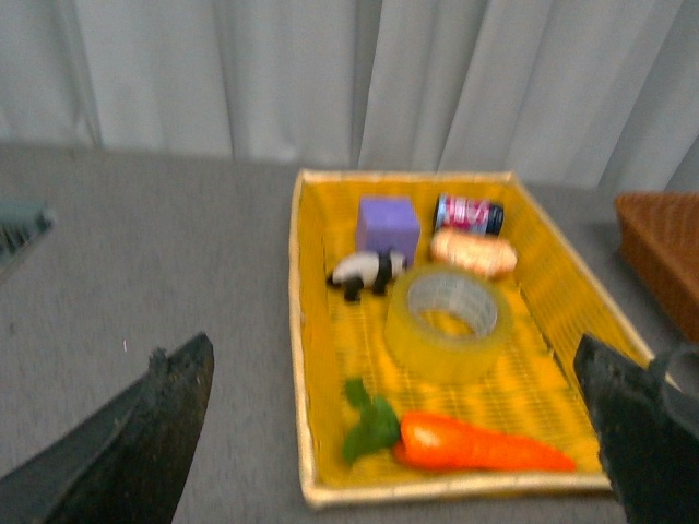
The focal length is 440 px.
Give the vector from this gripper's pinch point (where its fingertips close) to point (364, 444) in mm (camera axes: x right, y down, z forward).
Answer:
(1, 111, 217)

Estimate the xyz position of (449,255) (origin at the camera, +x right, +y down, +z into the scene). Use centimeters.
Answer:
(11.0, -1.4, 47.7)

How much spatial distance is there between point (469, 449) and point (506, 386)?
0.334 ft

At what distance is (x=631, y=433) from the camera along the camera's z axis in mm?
81

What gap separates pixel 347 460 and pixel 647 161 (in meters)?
0.694

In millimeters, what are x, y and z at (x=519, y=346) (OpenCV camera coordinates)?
(172, 79, 439)

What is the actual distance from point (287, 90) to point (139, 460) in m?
0.627

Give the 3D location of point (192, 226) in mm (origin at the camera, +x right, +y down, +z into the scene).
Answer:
(-199, -53, 553)

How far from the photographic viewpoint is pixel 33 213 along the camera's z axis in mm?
545

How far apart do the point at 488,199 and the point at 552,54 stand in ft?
0.724

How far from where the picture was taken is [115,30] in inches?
22.70

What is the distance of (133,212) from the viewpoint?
0.566 meters

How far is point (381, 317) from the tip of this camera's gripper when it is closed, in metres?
0.354

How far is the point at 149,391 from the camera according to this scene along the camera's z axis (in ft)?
0.250

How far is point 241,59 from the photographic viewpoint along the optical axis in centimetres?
60.5

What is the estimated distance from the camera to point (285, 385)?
0.388 meters

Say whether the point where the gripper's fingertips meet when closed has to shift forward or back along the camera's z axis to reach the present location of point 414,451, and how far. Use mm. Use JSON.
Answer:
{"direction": "forward", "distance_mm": 217}

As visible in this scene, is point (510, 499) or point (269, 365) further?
point (269, 365)

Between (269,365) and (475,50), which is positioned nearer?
(269,365)

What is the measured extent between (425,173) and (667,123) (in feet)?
1.226

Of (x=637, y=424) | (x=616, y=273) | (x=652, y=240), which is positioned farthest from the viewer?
(x=616, y=273)

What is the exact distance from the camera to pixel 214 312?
44.7 cm

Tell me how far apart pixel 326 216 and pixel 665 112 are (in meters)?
0.543

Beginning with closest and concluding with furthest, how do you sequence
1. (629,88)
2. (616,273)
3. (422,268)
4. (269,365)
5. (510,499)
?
(510,499), (269,365), (422,268), (616,273), (629,88)

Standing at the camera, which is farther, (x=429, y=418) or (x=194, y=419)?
(x=429, y=418)

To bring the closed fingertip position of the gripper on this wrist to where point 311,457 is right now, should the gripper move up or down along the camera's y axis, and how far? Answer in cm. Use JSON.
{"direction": "down", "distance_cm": 10.0}

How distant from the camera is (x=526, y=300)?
0.486 metres
